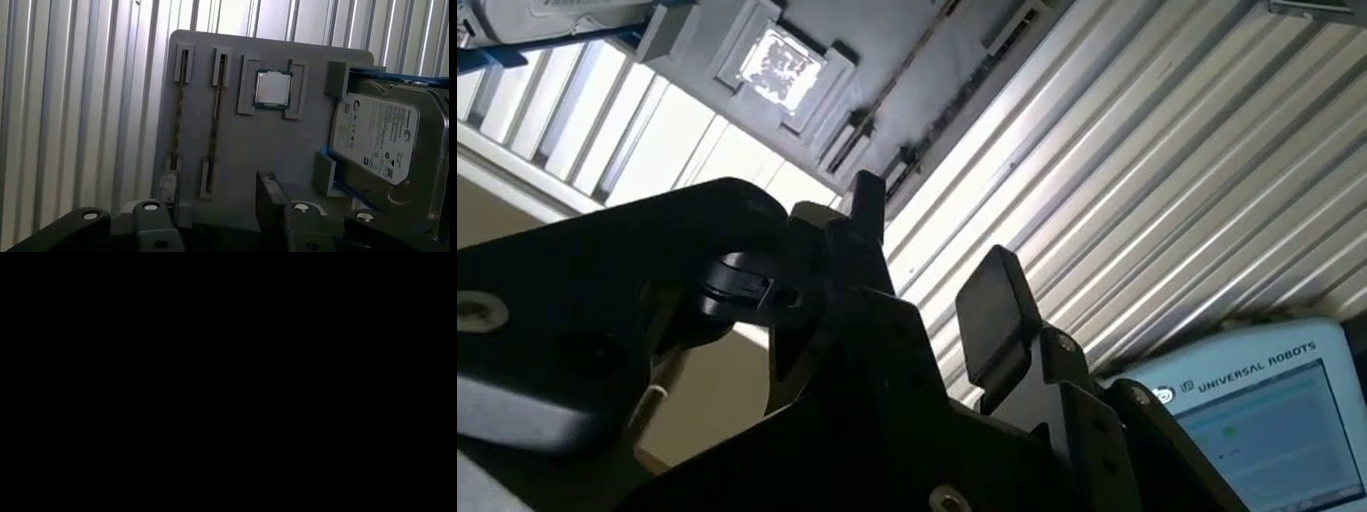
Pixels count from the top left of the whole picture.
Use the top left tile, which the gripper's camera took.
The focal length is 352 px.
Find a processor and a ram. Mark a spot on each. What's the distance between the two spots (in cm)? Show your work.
Processor: pixel (274, 88), depth ~ 34.0 cm
Ram: pixel (214, 123), depth ~ 34.9 cm
Difference across the image ~ 6.7 cm
Depth difference = 34.9 - 34.0 = 0.9 cm
Total distance = sqrt(difference across the image**2 + depth difference**2) = sqrt(6.7**2 + 0.9**2) = 6.8 cm
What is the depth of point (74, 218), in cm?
10.3
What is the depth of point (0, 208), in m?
0.364
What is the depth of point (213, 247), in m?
0.303
